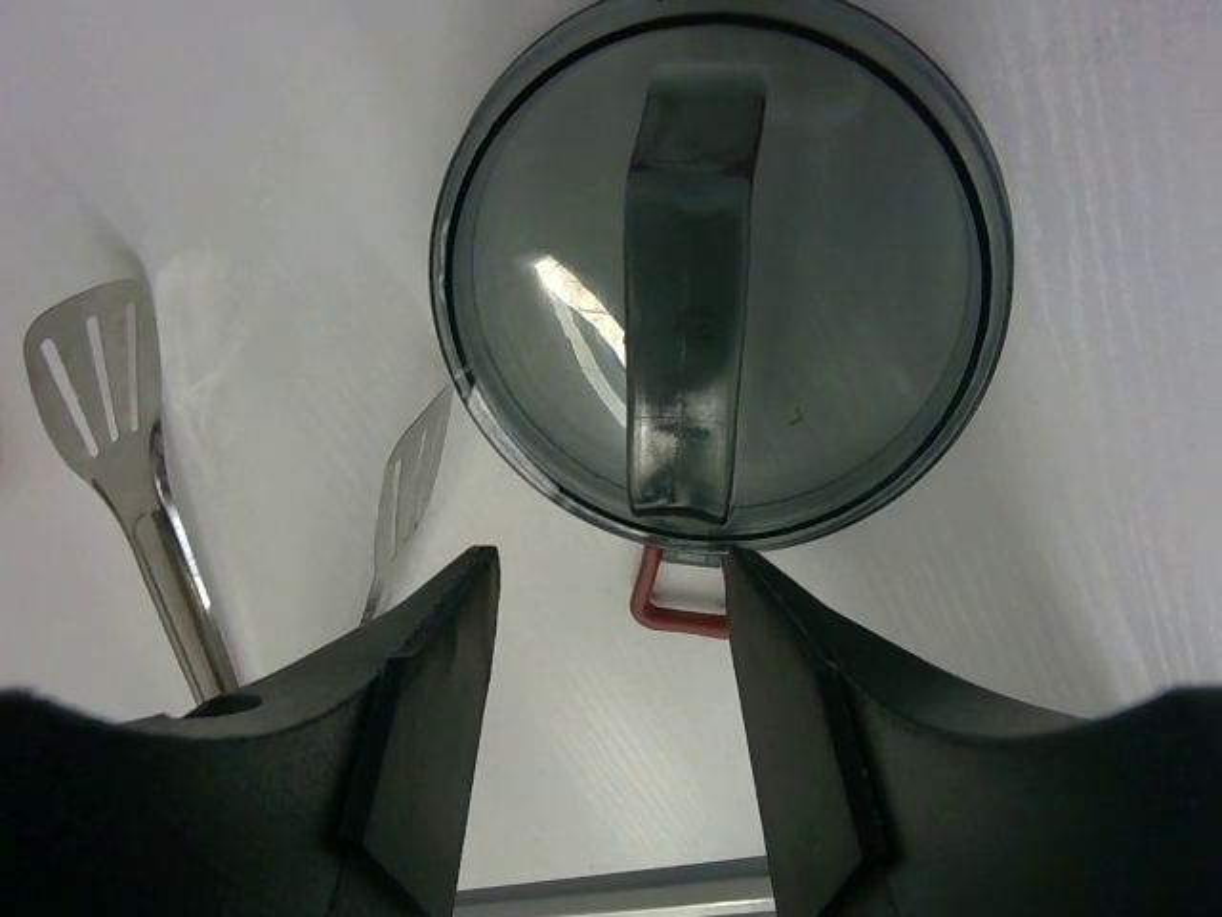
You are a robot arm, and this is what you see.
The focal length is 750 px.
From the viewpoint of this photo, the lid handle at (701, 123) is 14.7 cm away.
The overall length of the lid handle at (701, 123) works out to 9.7 cm.
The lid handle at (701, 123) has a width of 2.3 cm.
